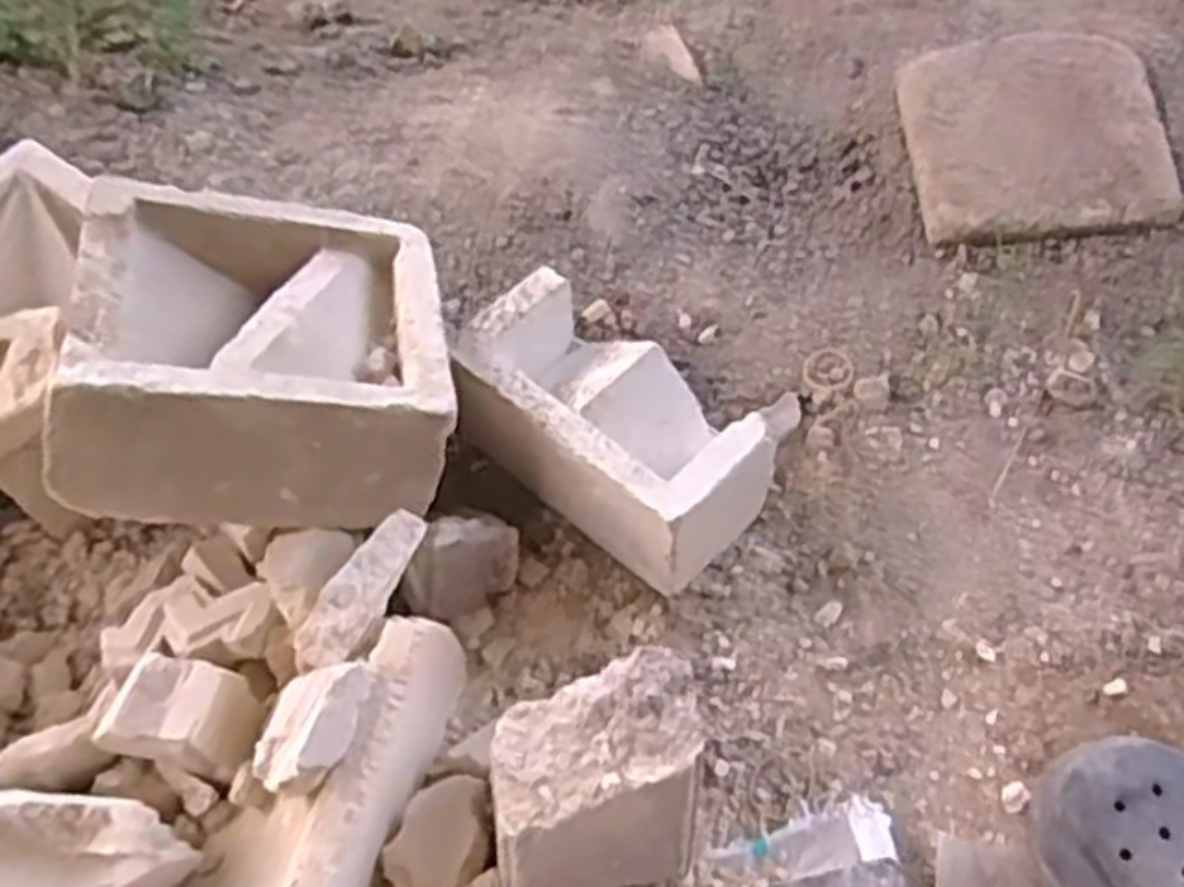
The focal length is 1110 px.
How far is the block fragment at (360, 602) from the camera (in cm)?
62.1
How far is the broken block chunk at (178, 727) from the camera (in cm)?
61.1
